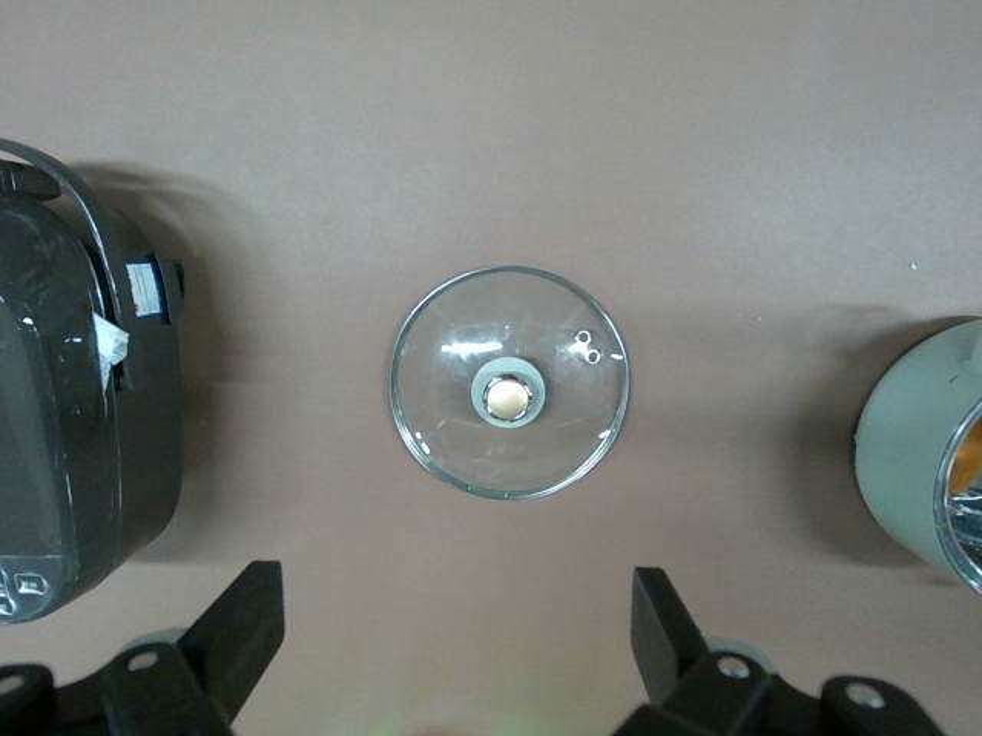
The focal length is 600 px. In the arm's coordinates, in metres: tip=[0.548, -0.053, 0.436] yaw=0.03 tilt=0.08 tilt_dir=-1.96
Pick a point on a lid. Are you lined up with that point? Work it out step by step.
Lid: at (511, 400)
Where the gripper would land: (499, 371)
Gap right in the image ~ 0.011 m
Gap up in the image ~ -0.024 m
Image right, in the arm's axes = (cos(yaw), sin(yaw)) = (cos(0.03), sin(0.03)) = (1.000, 0.030)
Image up, in the arm's axes = (-sin(yaw), cos(yaw)) = (-0.030, 1.000)
Move = gap right * image right + gap up * image up = 0.011 * (1.000, 0.030) + (-0.024) * (-0.030, 1.000) = (0.012, -0.024) m
New position = tip + move = (0.548, -0.053) + (0.012, -0.024) = (0.560, -0.077) m
Length of the move = sqrt(0.012**2 + (-0.024)**2) = 0.027 m
Lined up (within 0.02 m)? 0.027 >= 0.02, so no
